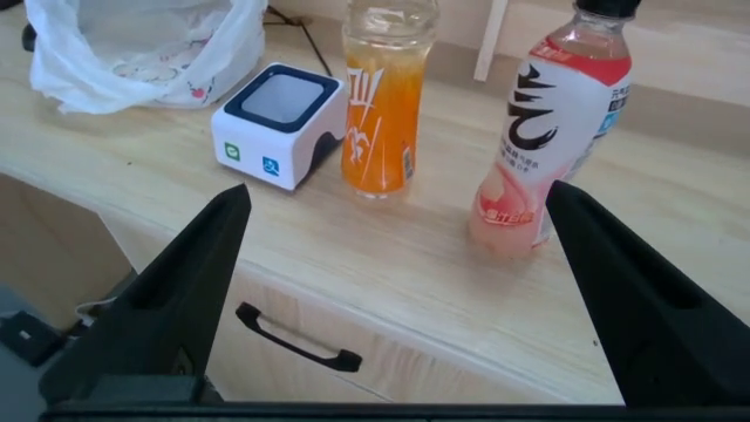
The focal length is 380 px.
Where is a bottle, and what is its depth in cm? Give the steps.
Location: (571, 87)
Edges: (507, 106), (600, 139)
Size in the image = √((600 − 507)² + (139 − 106)²) = 99 px
Actual size ≈ 5.6 cm
Distance from the camera = focal length × actual size / size in the image = 380 × 5.6 / 99 = 21.5 cm
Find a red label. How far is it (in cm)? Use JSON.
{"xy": [607, 70], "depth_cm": 19.6}
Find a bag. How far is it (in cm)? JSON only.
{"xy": [155, 53], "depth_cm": 58.8}
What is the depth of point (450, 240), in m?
0.35
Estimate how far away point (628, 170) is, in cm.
42.3
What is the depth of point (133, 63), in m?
0.56
